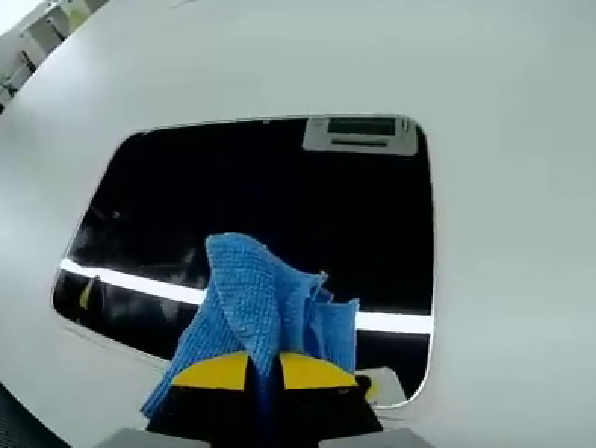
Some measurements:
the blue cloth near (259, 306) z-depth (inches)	4.3
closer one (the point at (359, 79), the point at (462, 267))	point at (462, 267)
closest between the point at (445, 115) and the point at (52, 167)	point at (445, 115)
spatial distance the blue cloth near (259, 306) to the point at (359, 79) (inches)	7.3
